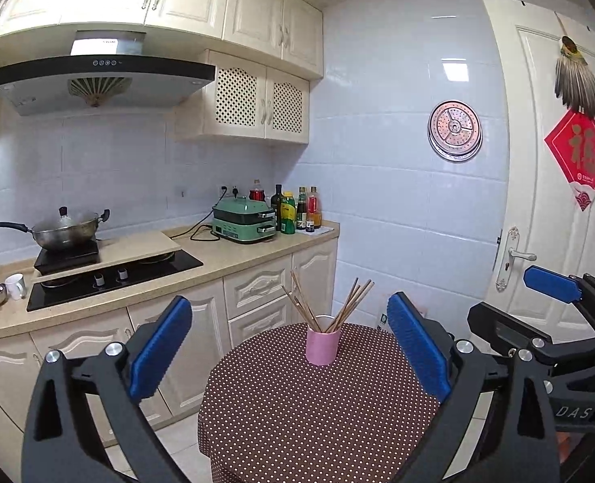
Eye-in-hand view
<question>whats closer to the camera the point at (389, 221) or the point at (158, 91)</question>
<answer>point at (158, 91)</answer>
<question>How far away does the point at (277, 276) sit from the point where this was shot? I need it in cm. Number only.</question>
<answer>120.7</answer>
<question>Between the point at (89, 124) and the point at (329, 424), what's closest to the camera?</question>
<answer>point at (329, 424)</answer>
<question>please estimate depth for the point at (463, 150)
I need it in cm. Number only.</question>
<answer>94.0</answer>
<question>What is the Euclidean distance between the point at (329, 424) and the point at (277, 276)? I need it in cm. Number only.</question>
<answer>84.3</answer>
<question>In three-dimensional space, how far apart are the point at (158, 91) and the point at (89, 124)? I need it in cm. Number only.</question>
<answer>41.9</answer>
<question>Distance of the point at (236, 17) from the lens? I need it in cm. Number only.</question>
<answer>79.7</answer>
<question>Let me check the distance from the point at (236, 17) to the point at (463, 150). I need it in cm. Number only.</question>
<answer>125.9</answer>
